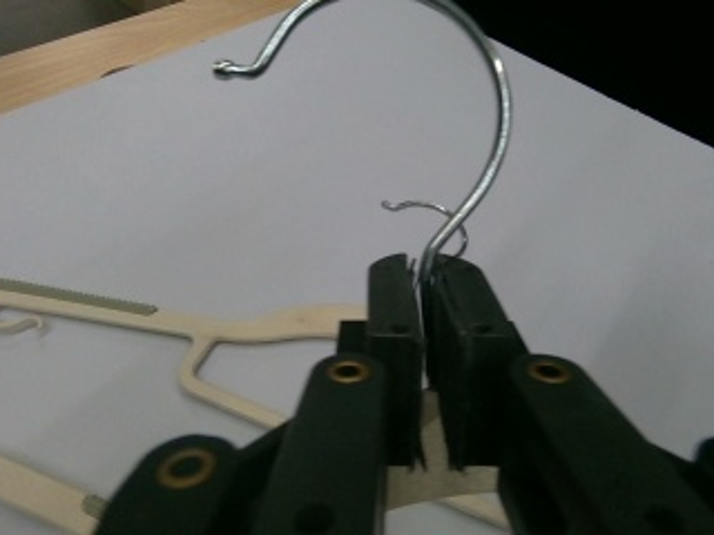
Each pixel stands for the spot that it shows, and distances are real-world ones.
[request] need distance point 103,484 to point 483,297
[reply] 16cm
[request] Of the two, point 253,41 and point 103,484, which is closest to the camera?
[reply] Point 103,484
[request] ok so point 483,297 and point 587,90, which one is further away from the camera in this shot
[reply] Point 587,90
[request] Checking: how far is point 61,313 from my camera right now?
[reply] 21cm
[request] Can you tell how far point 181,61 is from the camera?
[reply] 34cm
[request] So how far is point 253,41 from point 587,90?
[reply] 26cm
